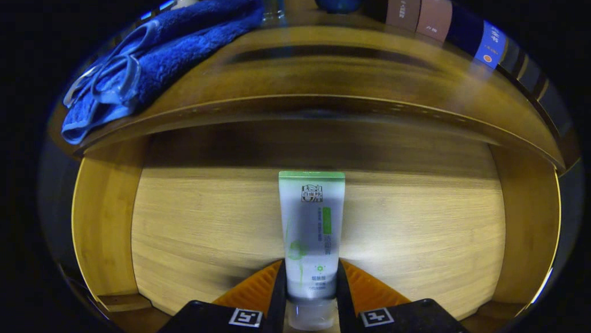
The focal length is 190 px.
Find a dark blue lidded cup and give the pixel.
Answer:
(337, 0)

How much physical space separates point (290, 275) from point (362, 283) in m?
0.046

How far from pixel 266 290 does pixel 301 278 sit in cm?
2.6

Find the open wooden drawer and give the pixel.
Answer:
(200, 228)

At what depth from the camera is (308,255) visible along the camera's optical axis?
3.97 inches

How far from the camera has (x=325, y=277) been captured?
9.7 centimetres

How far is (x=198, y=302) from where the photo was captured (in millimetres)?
57

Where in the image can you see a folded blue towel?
[171, 50]

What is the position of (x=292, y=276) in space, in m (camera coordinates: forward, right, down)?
(0.101, -0.004, 0.080)

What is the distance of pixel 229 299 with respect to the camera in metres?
0.069

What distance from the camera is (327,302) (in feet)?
0.306

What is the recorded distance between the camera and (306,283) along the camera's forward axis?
97mm

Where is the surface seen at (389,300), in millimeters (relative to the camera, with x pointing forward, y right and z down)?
(61, 46, 75)

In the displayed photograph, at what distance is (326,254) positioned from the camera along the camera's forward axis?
0.100m

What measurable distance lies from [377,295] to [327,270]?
3.8 cm

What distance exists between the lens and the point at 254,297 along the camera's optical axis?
2.95 inches

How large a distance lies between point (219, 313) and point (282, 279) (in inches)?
2.25
